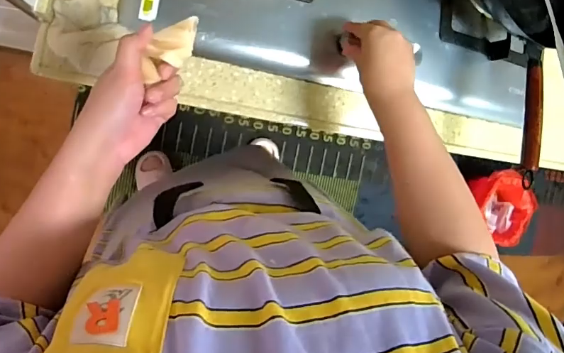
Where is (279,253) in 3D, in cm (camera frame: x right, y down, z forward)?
(-0.1, 5.9, 33.2)

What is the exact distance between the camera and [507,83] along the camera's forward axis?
0.707 m

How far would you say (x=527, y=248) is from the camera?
1942mm

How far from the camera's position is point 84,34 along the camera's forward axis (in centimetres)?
51.5

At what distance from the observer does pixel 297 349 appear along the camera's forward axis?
0.248 metres

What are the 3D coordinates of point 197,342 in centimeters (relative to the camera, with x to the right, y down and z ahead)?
(-4.6, 10.0, 24.3)

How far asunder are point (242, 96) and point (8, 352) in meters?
0.450

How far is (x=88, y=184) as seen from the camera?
1.177ft

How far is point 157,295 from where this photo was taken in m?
0.267

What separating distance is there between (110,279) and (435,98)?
0.575 m

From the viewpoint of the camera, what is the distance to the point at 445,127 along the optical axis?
699 millimetres

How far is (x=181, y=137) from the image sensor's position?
55.57 inches

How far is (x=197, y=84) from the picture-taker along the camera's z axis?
596mm

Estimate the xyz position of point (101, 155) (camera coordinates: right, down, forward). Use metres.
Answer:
(-0.155, -0.015, 0.358)
